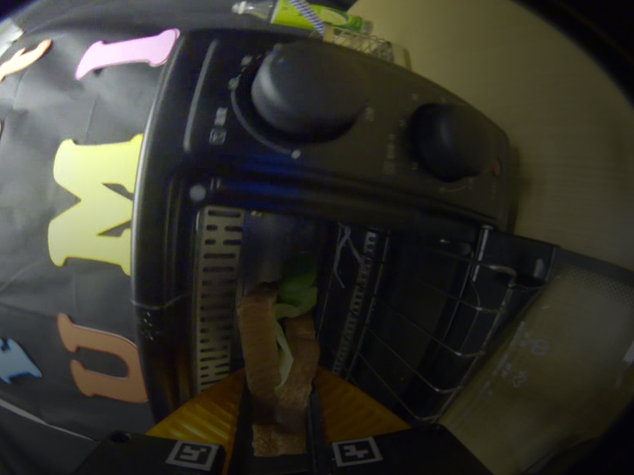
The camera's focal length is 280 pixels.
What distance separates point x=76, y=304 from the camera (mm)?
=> Roughly 480 mm
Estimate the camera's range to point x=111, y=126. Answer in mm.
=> Roughly 471 mm
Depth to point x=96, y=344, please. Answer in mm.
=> Roughly 490 mm
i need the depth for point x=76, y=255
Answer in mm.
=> Roughly 479 mm
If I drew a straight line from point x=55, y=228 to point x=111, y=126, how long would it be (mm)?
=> Roughly 327 mm
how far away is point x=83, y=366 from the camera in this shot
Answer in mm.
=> Roughly 479 mm
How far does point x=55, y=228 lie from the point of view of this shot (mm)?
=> Roughly 461 mm
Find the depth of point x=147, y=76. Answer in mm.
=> Roughly 464 mm
